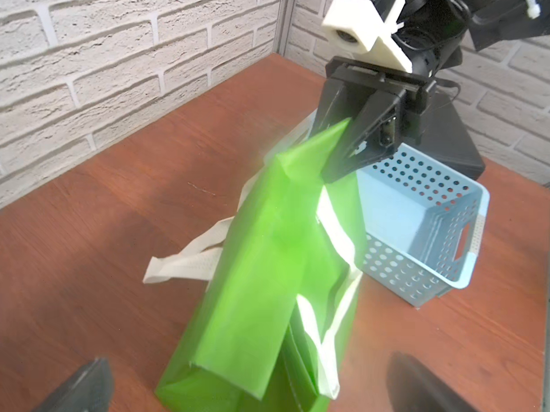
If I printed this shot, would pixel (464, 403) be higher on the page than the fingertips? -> no
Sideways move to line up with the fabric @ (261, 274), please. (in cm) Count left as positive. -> -0.5
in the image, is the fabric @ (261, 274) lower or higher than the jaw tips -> higher
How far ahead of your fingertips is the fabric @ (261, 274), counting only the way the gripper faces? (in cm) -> 6.1
